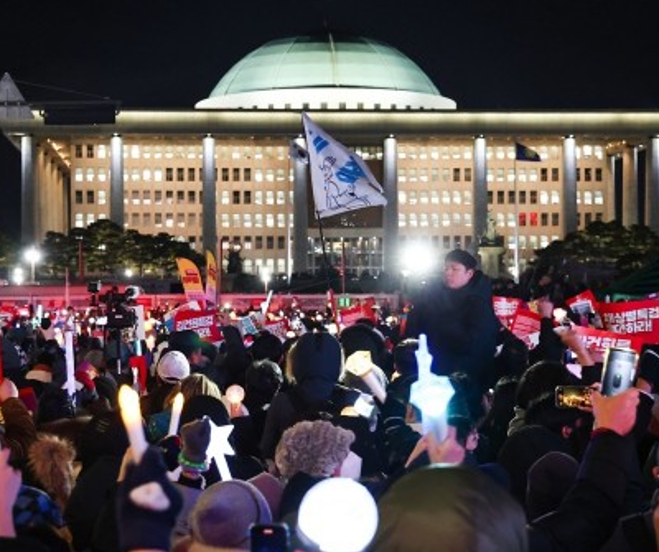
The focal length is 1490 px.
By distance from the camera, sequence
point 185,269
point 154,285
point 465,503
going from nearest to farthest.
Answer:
1. point 465,503
2. point 185,269
3. point 154,285

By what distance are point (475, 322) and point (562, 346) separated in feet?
10.4

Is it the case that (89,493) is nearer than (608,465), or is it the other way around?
(608,465)

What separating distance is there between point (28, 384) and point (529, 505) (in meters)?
6.54

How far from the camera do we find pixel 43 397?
29.9 ft

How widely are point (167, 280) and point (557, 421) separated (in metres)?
64.6

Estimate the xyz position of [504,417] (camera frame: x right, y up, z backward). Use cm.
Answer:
(90, -73, -765)

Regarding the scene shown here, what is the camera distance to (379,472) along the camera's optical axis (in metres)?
6.53

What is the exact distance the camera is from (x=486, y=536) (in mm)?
2159

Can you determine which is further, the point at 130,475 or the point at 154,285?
the point at 154,285

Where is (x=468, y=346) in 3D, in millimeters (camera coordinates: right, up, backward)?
(642, -327, -6869)

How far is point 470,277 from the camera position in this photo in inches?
276

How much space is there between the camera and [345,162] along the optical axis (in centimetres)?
1534

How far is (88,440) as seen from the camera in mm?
6076

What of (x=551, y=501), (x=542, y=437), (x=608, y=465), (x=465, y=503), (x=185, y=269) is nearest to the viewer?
(x=465, y=503)

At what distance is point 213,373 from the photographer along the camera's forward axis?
1050 cm

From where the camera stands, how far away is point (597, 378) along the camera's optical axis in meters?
7.56

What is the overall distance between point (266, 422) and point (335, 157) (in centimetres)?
779

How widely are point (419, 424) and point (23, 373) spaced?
6.82 metres

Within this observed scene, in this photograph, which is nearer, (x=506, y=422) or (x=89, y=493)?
(x=89, y=493)

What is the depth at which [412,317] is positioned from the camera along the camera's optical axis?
7103 mm

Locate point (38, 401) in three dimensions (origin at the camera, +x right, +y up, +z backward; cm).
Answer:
(-180, -78, -921)

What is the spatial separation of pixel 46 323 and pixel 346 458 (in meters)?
18.6
